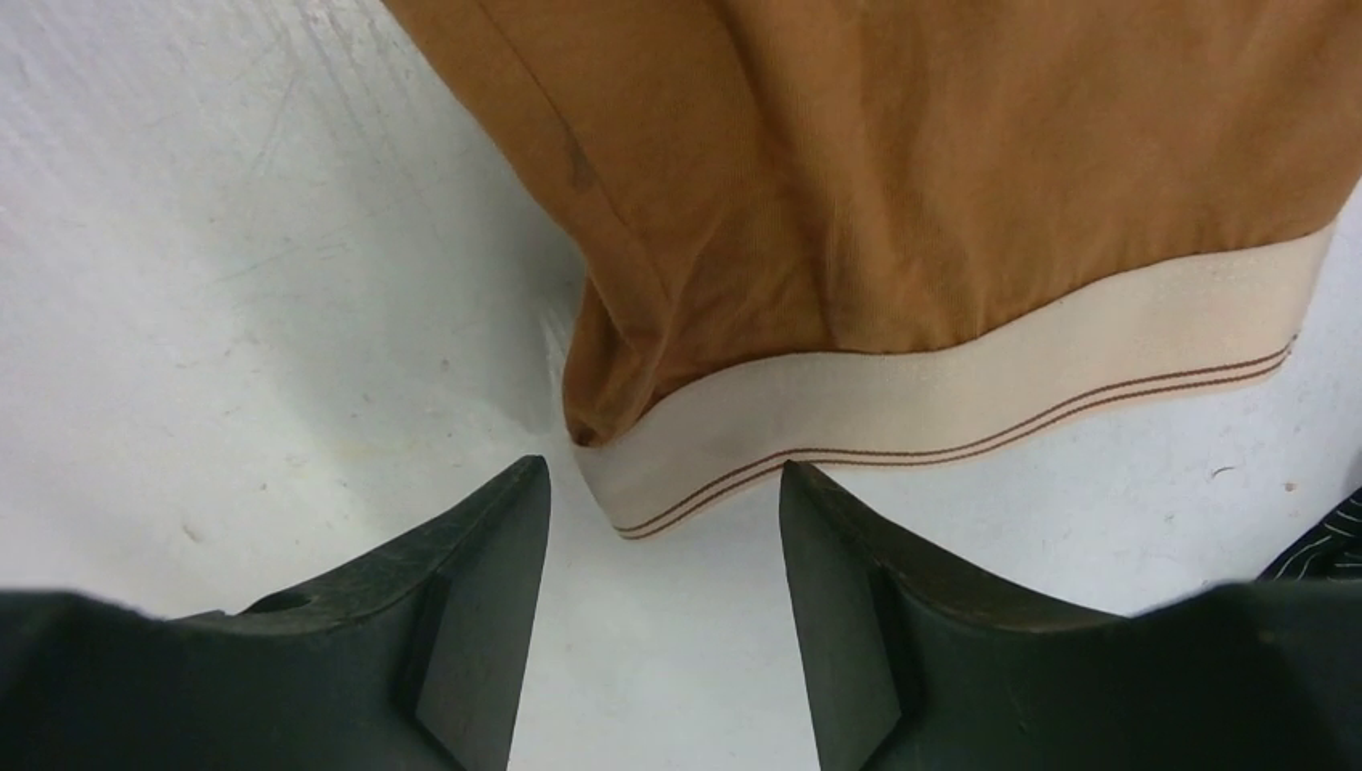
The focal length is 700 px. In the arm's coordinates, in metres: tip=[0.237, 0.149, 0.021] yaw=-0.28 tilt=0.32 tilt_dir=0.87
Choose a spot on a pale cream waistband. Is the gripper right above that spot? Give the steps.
Pale cream waistband: pixel (1184, 325)
Where the gripper would land: (661, 470)
Gap right in the image ≈ 0.113 m
Gap up in the image ≈ 0.028 m
Image right, in the arm's axes = (cos(yaw), sin(yaw)) = (cos(-0.28), sin(-0.28)) = (0.961, -0.276)
Image up, in the arm's axes = (-sin(yaw), cos(yaw)) = (0.276, 0.961)
Move = gap right × image right + gap up × image up = 0.113 × (0.961, -0.276) + 0.028 × (0.276, 0.961) = (0.116, -0.004) m
Goal = tip + move = (0.237, 0.149) + (0.116, -0.004) = (0.353, 0.145) m
Length of the move = √(0.116² + (-0.004)²) = 0.116 m
Lined up (within 0.02 m)? 0.116 ≥ 0.02, so no
